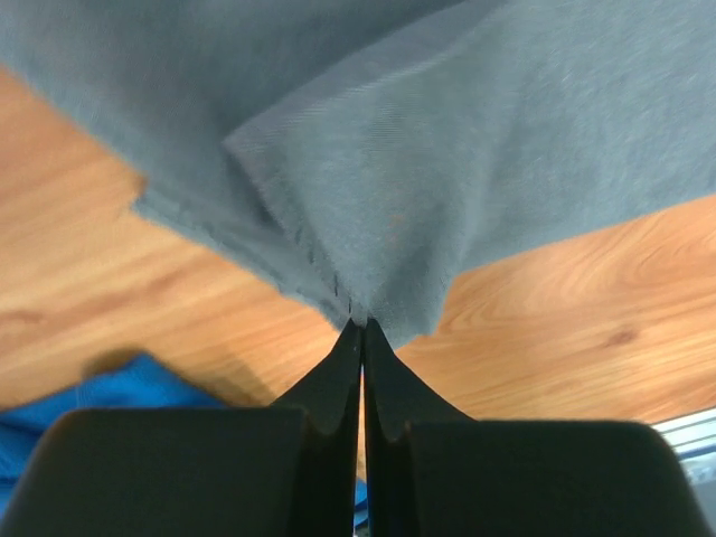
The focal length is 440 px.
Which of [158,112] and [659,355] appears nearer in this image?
[158,112]

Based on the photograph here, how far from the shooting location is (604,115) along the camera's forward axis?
14.0 cm

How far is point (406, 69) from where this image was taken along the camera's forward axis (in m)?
0.12

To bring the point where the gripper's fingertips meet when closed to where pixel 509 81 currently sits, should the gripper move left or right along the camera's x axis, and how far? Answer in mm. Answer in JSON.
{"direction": "right", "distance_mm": 44}

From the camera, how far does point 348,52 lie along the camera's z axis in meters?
0.12

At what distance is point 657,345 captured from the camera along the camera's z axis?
0.763 feet

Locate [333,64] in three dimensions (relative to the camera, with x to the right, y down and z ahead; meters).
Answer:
(-0.009, -0.058, 0.121)

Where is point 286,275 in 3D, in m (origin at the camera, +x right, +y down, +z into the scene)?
(-0.030, 0.002, 0.168)

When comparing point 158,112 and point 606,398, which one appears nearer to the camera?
point 158,112

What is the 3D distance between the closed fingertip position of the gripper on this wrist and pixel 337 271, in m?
0.03

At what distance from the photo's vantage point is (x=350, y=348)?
114mm

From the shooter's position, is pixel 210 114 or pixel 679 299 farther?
pixel 679 299

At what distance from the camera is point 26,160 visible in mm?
128

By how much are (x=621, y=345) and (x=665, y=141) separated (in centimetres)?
12.1

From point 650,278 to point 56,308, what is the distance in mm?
250

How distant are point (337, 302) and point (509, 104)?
94mm

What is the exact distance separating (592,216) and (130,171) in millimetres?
163

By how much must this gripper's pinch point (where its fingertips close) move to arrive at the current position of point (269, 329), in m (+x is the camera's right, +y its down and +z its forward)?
(-0.040, 0.004, 0.039)

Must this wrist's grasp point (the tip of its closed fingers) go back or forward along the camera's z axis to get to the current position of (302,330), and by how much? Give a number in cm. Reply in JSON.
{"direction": "forward", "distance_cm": 4.2}

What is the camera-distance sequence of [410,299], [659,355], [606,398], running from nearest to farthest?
[410,299]
[659,355]
[606,398]

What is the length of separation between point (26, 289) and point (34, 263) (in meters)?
0.01

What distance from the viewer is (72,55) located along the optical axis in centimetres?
11.0

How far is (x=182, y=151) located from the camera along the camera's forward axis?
0.13m

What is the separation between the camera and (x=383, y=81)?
0.406ft

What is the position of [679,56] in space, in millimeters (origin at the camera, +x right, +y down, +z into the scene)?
(94, -64, 129)

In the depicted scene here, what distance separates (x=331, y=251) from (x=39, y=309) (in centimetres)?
11.5

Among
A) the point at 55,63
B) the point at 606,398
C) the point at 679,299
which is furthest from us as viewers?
the point at 606,398
